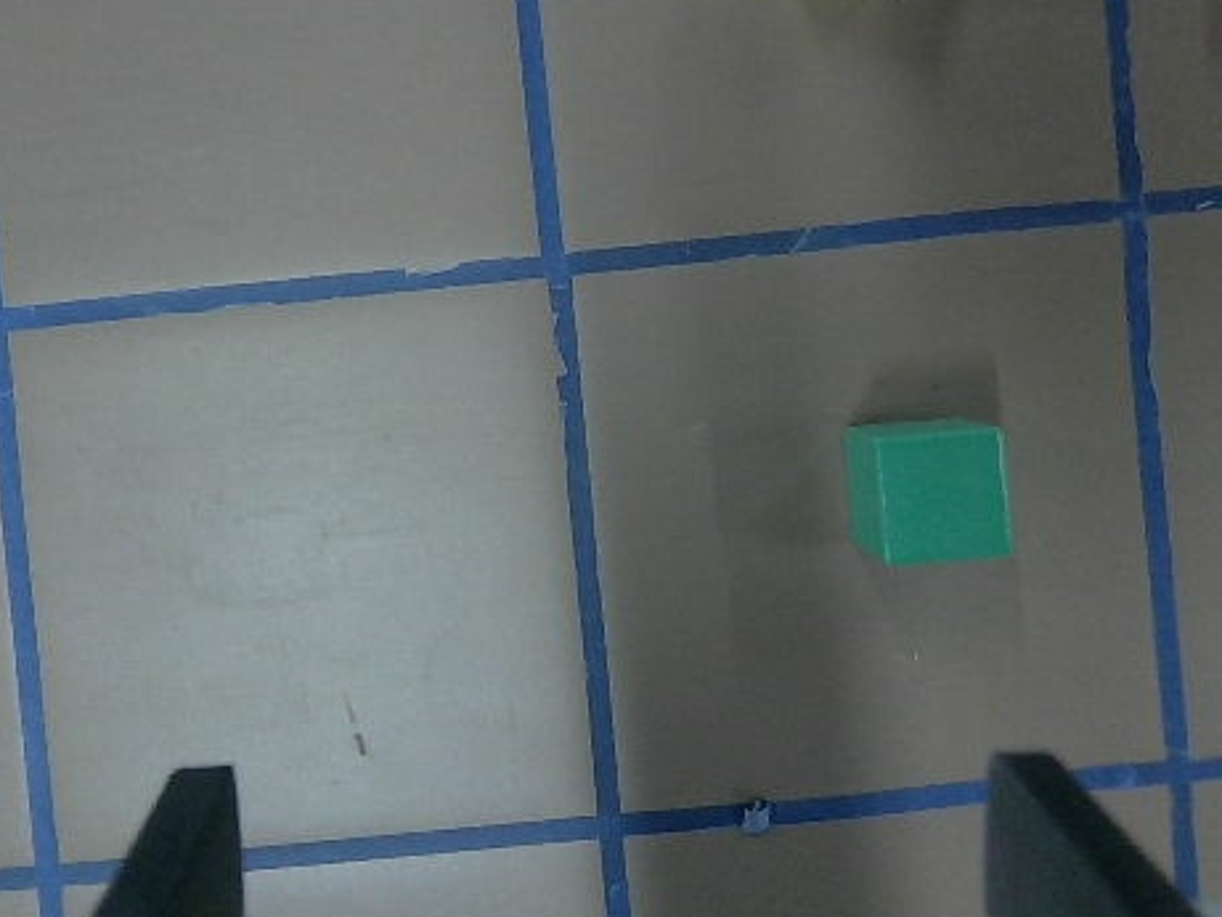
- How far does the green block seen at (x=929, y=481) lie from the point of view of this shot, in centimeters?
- 46.4 cm
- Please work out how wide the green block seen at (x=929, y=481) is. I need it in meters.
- 0.061 m
